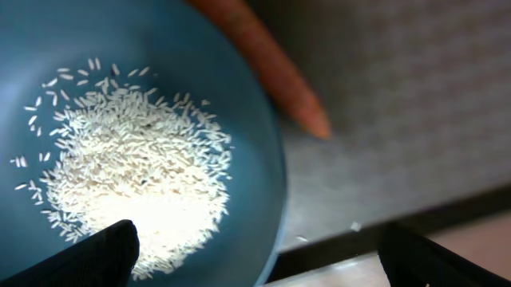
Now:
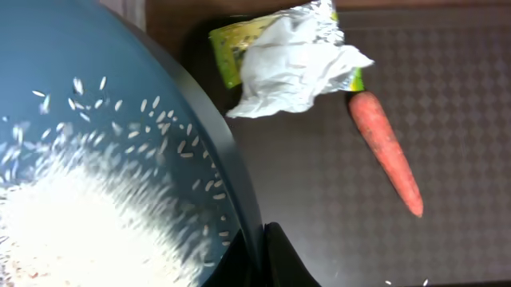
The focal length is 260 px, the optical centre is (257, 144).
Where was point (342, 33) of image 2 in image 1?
out of view
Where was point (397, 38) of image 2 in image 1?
out of view
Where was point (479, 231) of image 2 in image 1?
[429, 133]
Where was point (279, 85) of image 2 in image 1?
out of view
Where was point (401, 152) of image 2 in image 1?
[267, 36]
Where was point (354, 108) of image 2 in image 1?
out of view
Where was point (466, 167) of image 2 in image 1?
[400, 34]
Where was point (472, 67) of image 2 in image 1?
out of view
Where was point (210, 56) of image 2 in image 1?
out of view
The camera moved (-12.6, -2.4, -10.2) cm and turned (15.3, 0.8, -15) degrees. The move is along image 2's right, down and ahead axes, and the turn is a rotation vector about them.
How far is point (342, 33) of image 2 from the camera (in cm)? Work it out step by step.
Match in image 1: out of view, so can't triangulate
Depth by eye ≈ 26.9 cm
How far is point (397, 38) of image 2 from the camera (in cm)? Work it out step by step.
Match in image 1: out of view, so can't triangulate
Depth by eye ≈ 27.9 cm
